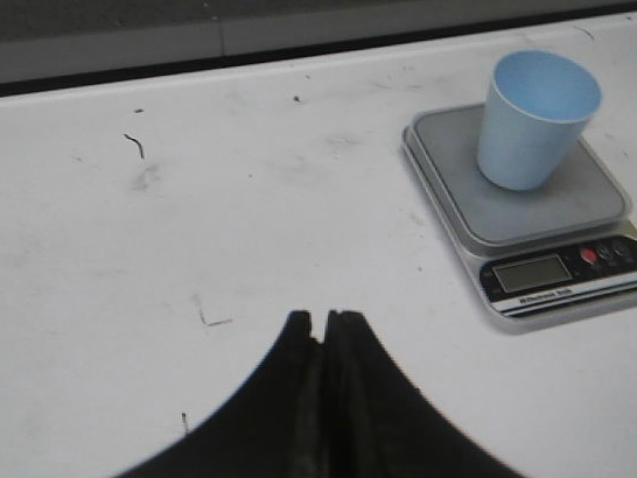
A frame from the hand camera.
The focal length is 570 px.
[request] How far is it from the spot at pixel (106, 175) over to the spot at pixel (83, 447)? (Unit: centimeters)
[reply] 22.4
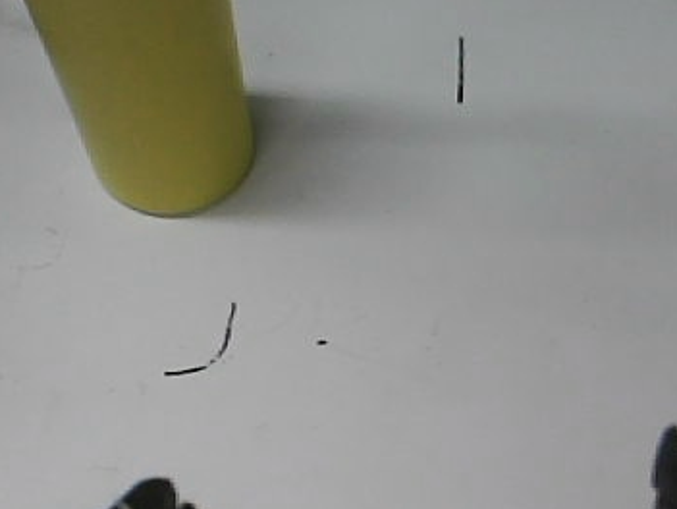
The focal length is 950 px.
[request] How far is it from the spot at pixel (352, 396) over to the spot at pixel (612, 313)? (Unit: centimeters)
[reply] 10.3
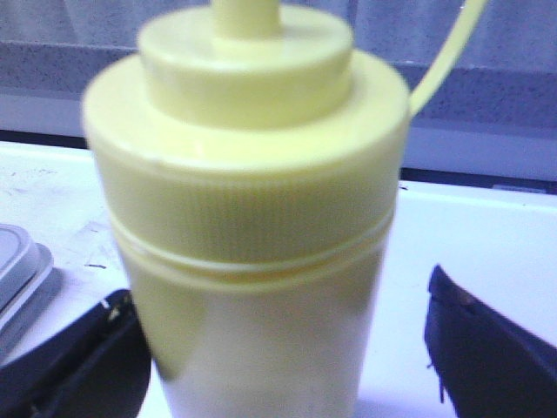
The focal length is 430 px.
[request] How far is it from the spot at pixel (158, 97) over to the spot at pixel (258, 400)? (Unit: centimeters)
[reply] 7.0
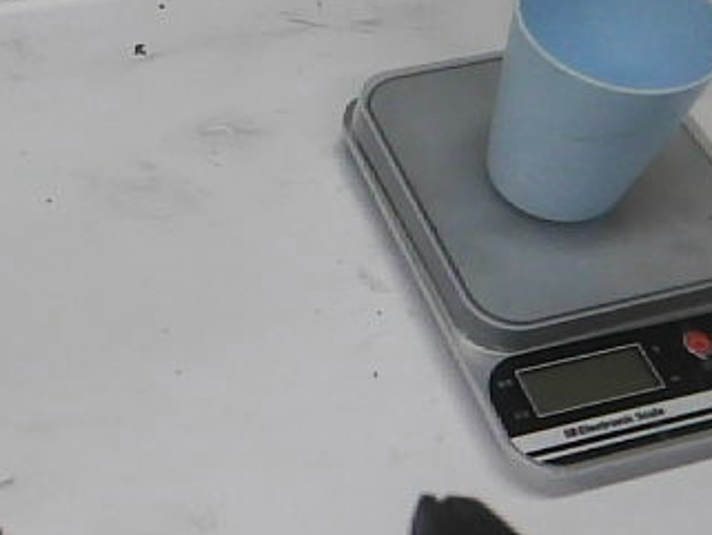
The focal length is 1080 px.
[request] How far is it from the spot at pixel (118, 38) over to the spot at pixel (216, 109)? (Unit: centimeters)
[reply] 6.9
